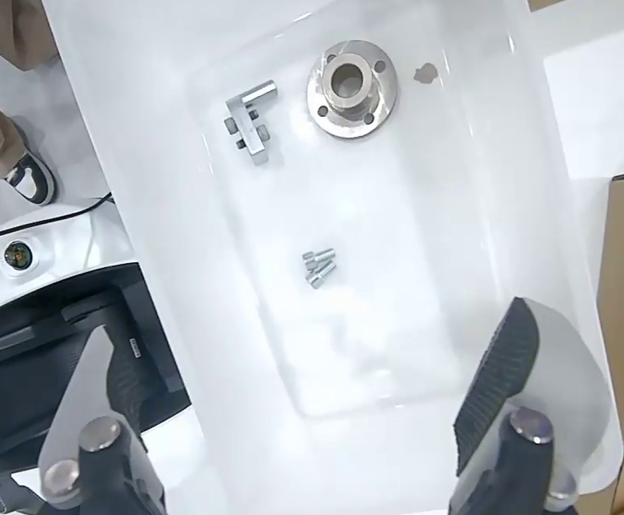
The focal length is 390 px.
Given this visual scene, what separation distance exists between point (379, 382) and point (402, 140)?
0.17 meters

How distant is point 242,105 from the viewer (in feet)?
0.86

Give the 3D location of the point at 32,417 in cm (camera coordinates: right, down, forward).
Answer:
(-46.8, 26.9, 62.5)

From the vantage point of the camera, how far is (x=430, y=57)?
0.24 meters

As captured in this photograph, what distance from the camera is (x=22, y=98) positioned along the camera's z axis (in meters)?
1.04

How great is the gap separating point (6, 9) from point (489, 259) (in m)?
1.13

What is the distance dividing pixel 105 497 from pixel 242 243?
22.8cm

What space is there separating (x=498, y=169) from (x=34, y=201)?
1.16m

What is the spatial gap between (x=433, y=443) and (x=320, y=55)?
280mm

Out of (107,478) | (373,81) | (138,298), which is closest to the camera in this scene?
(107,478)

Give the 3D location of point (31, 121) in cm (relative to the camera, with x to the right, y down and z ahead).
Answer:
(-74.8, -35.9, 103.8)

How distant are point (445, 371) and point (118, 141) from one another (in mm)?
256

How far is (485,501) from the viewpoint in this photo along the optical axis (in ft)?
0.21

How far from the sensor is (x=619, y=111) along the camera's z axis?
0.22m

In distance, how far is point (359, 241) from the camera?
10.56 inches

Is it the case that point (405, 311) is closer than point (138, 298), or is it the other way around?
point (405, 311)

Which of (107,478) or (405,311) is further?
(405,311)

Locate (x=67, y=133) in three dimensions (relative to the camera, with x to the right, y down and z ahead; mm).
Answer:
(-634, -316, 1014)

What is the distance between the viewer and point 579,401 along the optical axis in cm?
7.6

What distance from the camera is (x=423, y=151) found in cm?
25.0

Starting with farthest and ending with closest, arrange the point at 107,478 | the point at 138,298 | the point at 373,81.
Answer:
the point at 138,298 > the point at 373,81 > the point at 107,478

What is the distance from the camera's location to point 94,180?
101.4 centimetres
